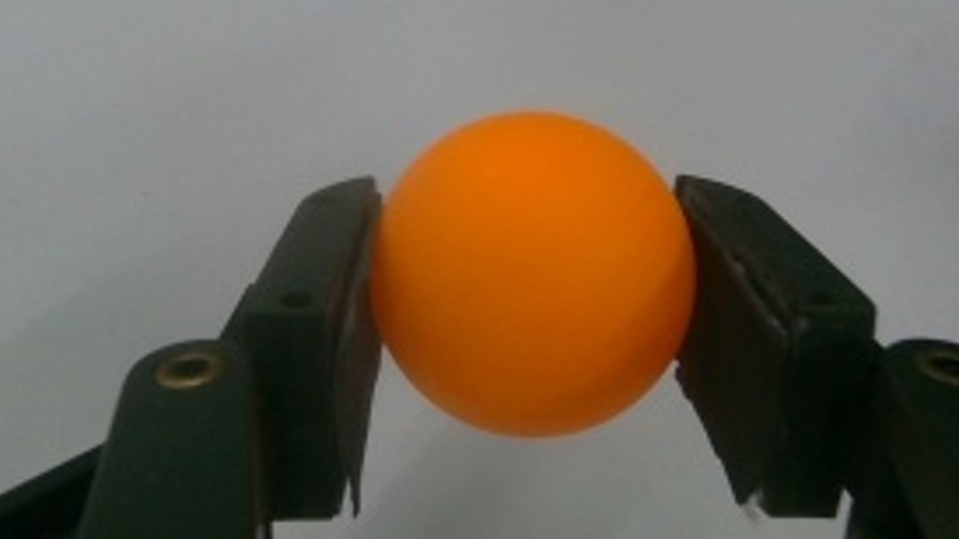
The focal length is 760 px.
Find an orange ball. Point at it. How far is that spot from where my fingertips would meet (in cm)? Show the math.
Where the fingertips would meet: at (516, 243), depth ≈ 11.4 cm
Orange ball: at (537, 274), depth ≈ 7.2 cm
Ahead = object depth - fingertip depth = 7.2 - 11.4 = -4.2 cm
Right of the fingertips ≈ -0.2 cm
Down from the fingertips ≈ 0.0 cm
Straight-line distance = sqrt(ahead^2 + right^2 + down^2) = sqrt((-4.2)^2 + (-0.2)^2 + 0.0^2) = 4.2 cm
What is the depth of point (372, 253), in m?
0.09
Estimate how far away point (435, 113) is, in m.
0.22
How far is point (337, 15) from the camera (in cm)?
23.9
